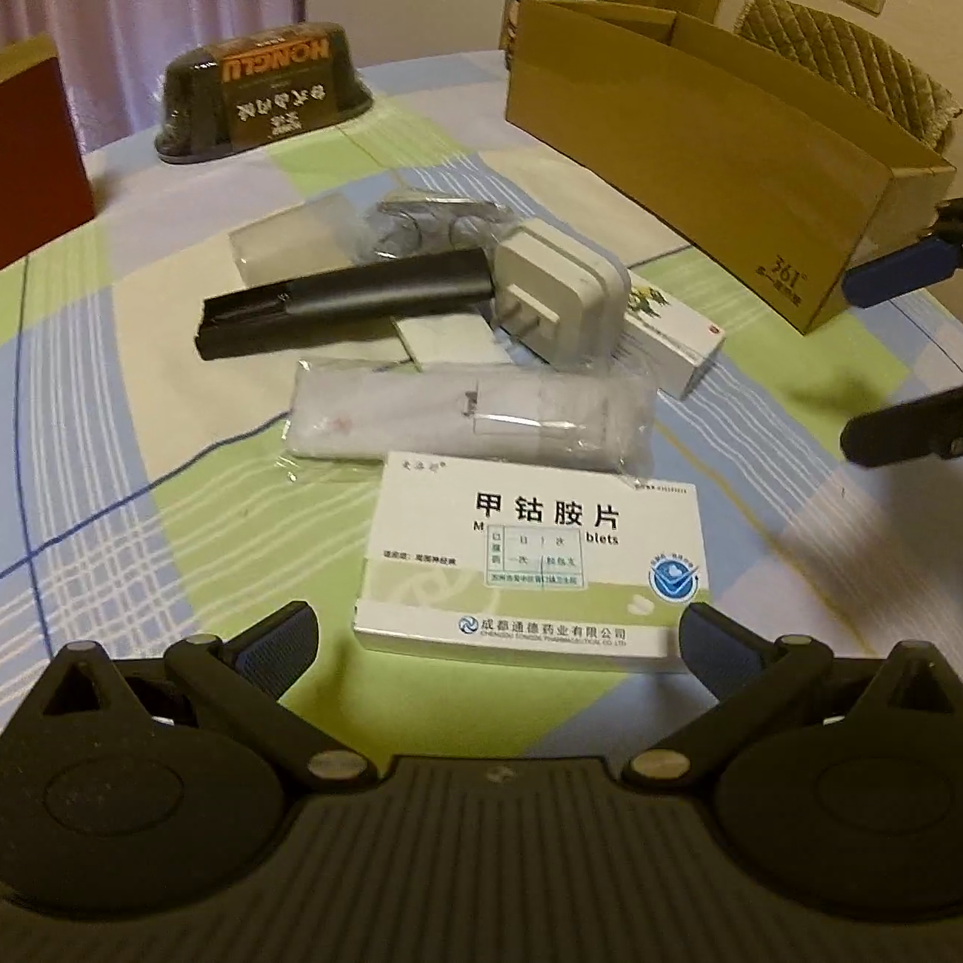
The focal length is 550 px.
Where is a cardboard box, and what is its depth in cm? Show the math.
Pixel: (485, 560)
Edges: (366, 549), (708, 584)
Span in pixels = sqrt((708 - 366)^2 + (584 - 549)^2) = 344 px
True span: about 11.8 cm
Depth = focal length * true span / span in pixels = 550 * 11.8 / 344 = 18.9 cm
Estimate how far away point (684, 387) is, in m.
0.256
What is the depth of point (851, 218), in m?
0.238
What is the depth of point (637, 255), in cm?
33.0
